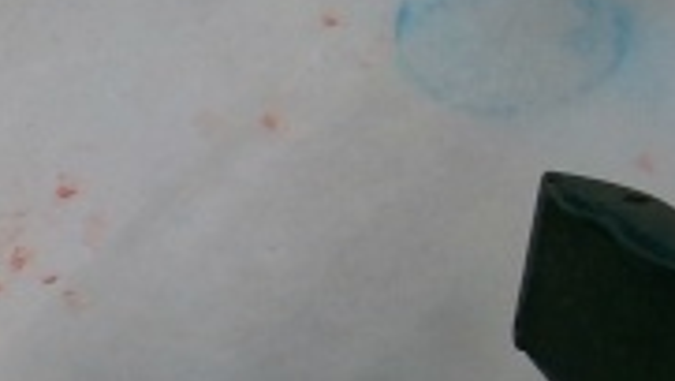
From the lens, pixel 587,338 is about 4 in away.
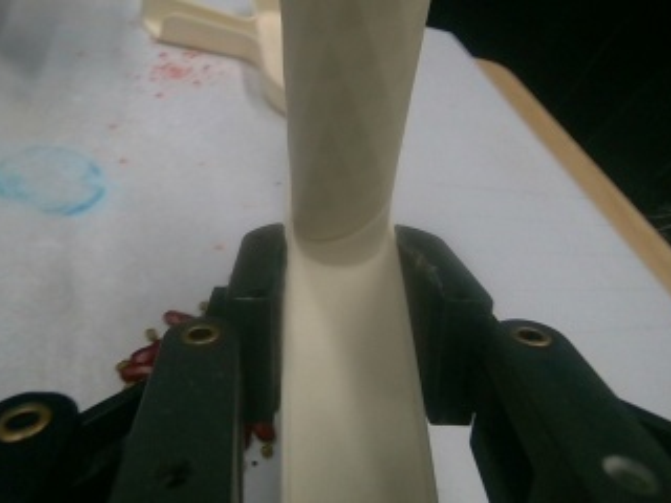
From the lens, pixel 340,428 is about 3 in away.
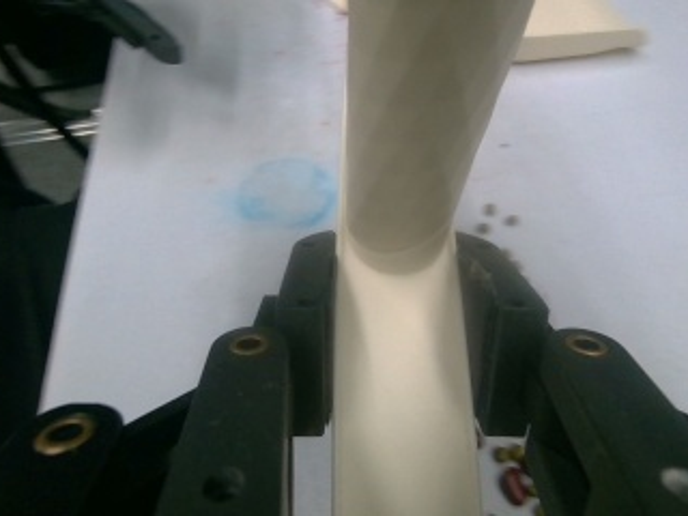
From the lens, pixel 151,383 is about 7 in away.
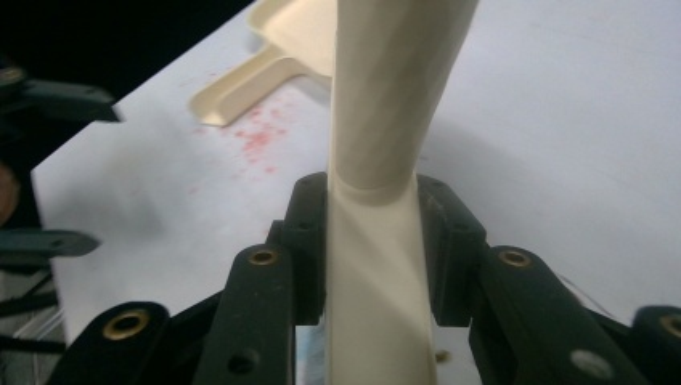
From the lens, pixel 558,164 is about 7 in away.
